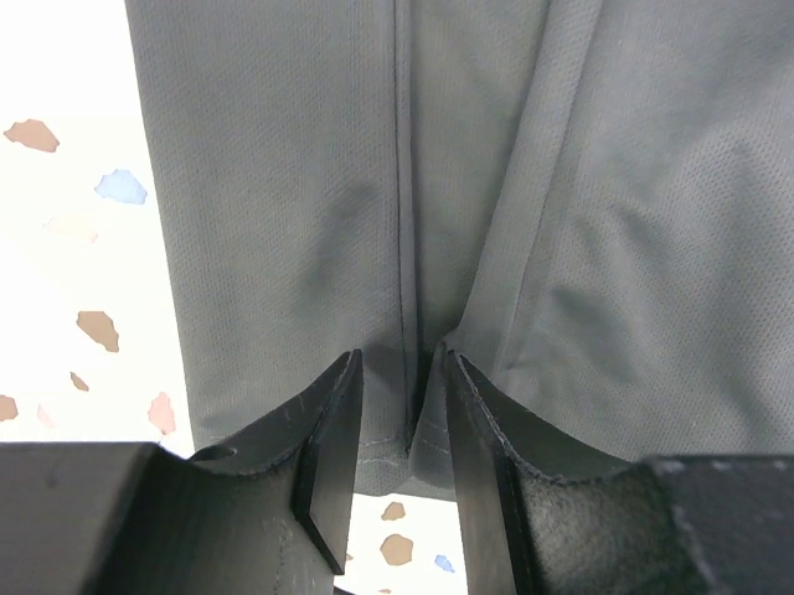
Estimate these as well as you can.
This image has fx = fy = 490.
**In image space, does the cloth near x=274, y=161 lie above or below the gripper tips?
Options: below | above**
above

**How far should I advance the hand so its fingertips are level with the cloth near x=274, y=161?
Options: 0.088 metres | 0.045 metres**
0.045 metres

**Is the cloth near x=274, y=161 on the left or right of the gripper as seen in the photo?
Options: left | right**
left

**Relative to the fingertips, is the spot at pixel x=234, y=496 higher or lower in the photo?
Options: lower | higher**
lower

